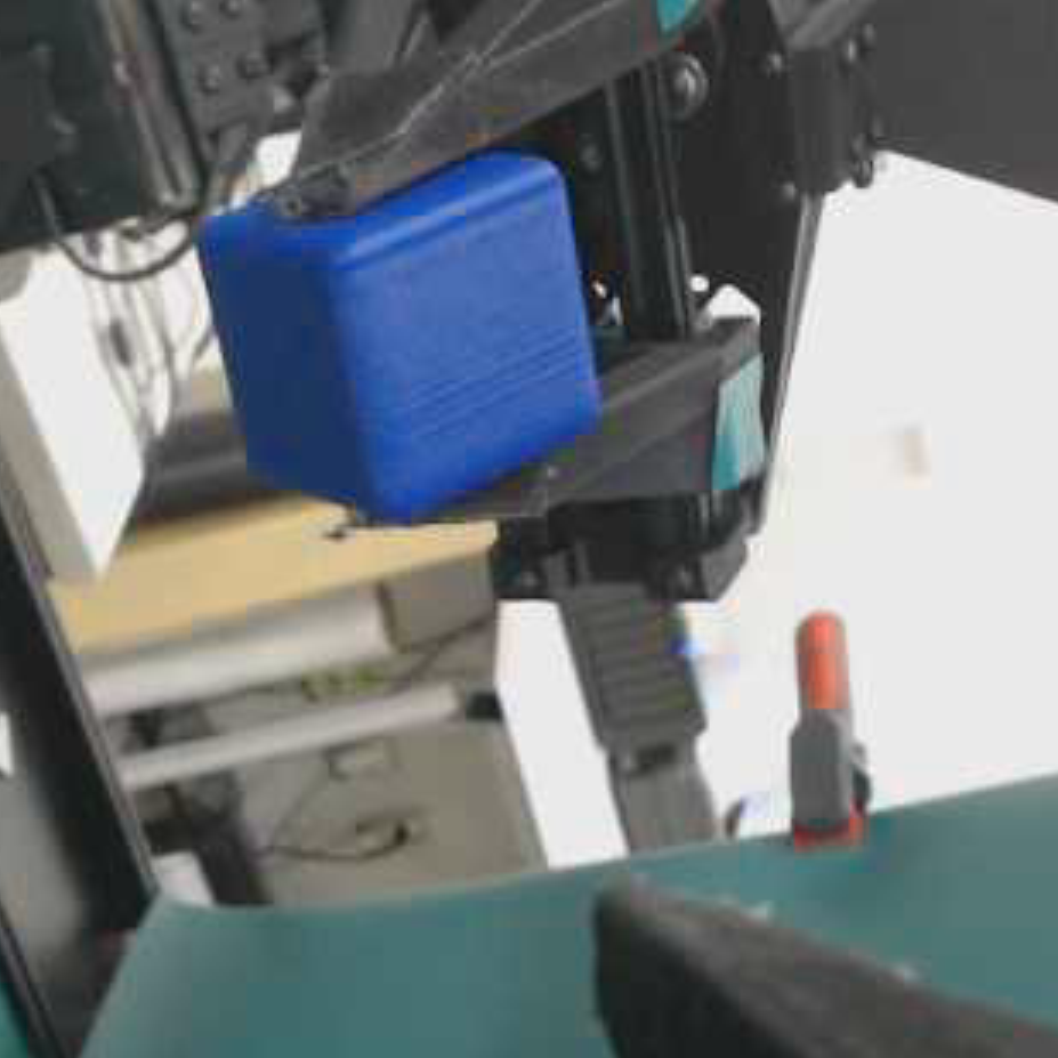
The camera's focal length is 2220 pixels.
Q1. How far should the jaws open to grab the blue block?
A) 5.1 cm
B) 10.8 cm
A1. A)

